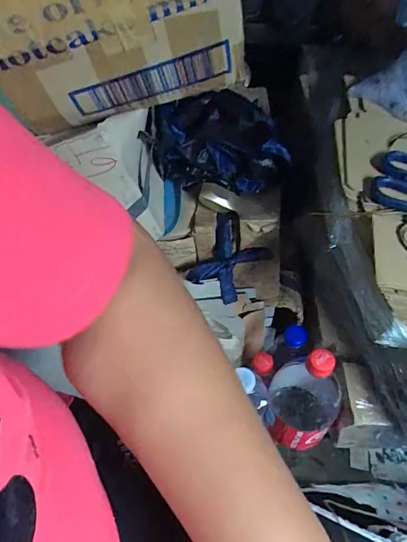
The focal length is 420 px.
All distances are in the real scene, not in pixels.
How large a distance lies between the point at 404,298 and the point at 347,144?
0.198 m

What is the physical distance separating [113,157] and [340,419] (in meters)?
0.441

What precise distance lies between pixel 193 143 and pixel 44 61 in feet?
0.632

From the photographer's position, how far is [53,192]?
218mm

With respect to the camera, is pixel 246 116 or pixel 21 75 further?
pixel 246 116

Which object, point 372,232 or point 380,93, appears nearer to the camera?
point 372,232

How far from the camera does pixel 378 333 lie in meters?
0.369

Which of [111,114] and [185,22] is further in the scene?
[111,114]

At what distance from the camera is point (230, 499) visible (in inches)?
7.80

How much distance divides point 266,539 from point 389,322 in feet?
0.748

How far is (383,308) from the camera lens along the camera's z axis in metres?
0.362

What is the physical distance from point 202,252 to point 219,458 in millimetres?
369

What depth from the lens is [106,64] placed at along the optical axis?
1.251ft

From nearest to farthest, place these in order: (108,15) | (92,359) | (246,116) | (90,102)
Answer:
(92,359) → (108,15) → (90,102) → (246,116)

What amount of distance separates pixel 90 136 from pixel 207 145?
0.158m

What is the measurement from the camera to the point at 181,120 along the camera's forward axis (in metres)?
0.507

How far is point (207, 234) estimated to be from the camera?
52.0cm

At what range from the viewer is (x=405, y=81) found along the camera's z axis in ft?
1.553

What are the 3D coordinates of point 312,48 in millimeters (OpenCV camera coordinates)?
(209, -425, 809)

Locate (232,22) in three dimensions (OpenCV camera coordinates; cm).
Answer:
(2.6, -22.6, 38.4)

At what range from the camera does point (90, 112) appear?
43.0 centimetres

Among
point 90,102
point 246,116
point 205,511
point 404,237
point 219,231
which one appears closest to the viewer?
point 205,511

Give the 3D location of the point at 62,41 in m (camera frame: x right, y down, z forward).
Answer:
(-0.118, -0.192, 0.353)
